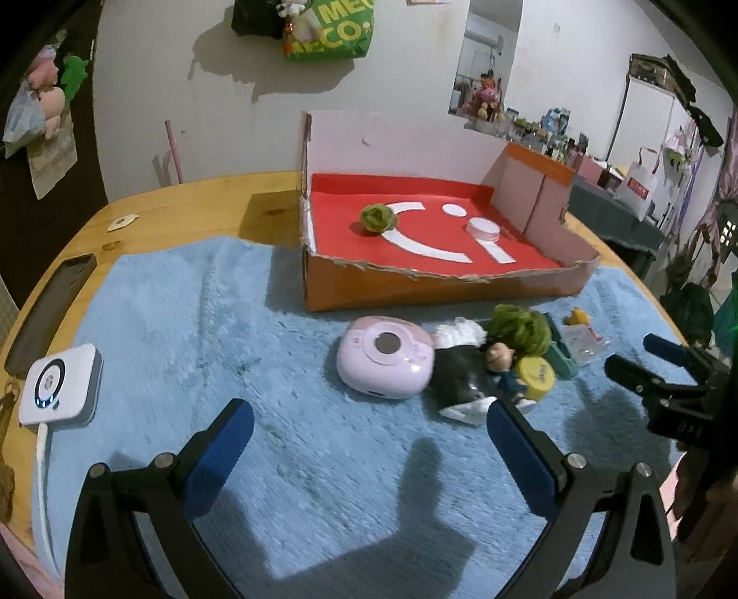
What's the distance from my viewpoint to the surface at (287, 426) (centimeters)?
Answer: Around 12.9 cm.
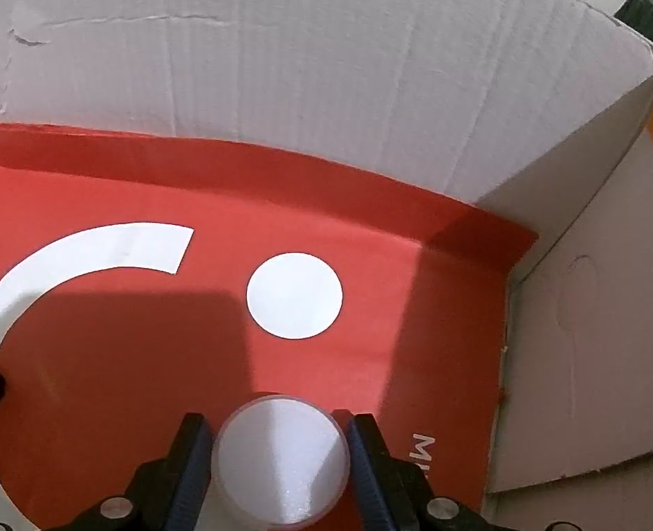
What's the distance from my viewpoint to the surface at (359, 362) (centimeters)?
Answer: Around 13.3 cm.
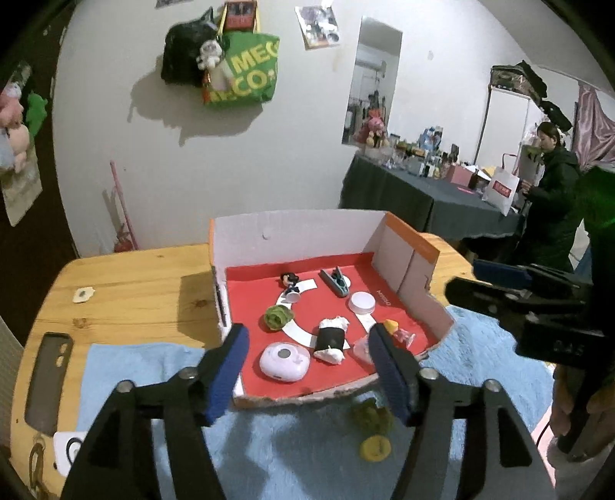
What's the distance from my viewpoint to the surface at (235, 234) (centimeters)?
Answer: Around 30.9 cm.
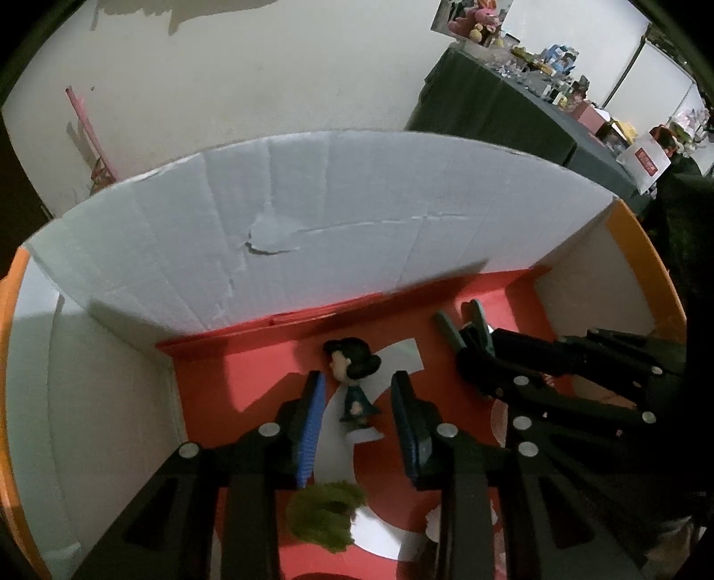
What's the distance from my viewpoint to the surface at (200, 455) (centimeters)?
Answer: Around 6.2 cm.
